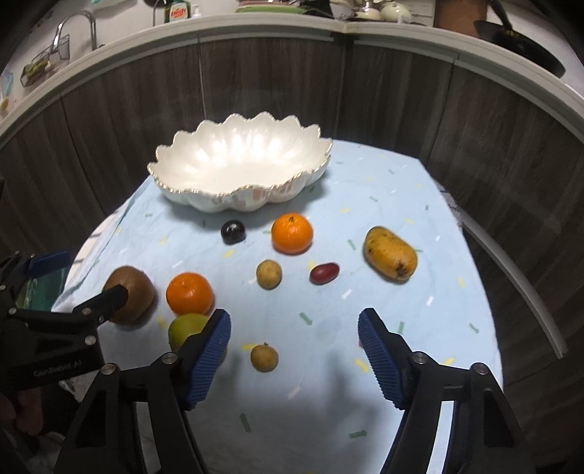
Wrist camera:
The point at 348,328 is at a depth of 19.4 centimeters.
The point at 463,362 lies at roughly 15.5 centimeters from the camera.
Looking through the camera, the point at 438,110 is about 38.0 centimeters away.
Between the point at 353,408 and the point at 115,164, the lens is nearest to the point at 353,408.
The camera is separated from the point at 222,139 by 41.4 centimeters.
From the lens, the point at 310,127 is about 37.9 centimeters away.
